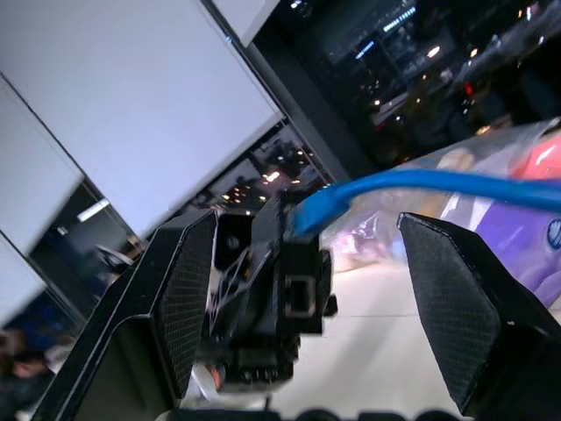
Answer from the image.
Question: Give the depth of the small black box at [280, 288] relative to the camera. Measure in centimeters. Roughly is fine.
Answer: ~13 centimeters

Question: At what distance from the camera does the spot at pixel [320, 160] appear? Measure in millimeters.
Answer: ~1102 millimeters

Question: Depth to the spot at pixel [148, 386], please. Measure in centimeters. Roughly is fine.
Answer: ~6 centimeters

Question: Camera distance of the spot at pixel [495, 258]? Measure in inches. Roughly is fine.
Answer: ~3 inches

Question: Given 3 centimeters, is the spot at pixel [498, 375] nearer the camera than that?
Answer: No

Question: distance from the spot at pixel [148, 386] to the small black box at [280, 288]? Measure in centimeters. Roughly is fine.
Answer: ~7 centimeters

